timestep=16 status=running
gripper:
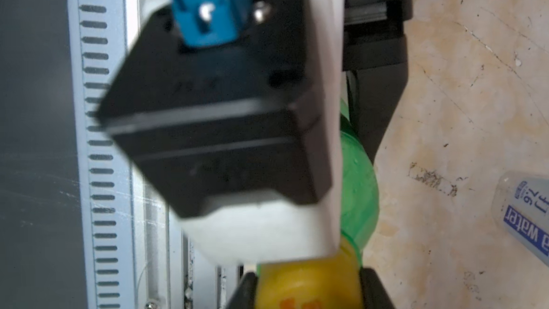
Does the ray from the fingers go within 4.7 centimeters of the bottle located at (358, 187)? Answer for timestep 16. yes
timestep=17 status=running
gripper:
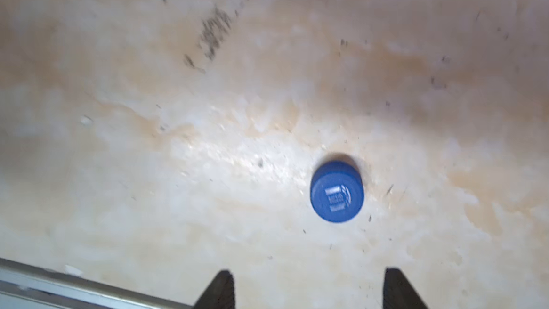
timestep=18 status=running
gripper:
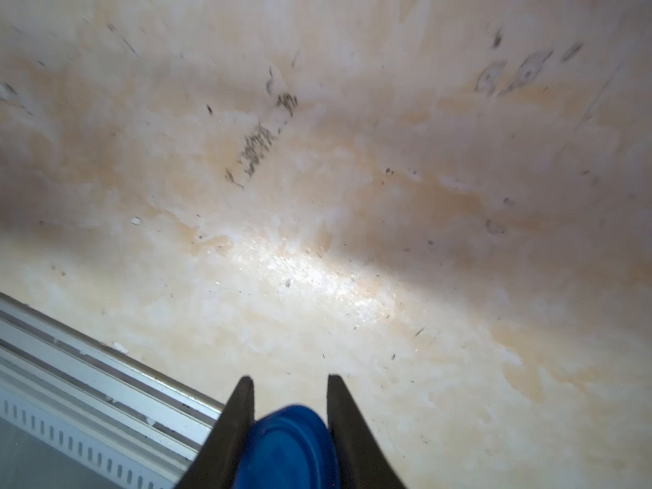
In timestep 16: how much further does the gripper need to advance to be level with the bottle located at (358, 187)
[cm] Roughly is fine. The bottle located at (358, 187) is 4 centimeters ahead.
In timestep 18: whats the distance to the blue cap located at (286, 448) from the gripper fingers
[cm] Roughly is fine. I estimate 2 centimeters.
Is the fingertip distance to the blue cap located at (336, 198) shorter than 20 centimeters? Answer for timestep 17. yes
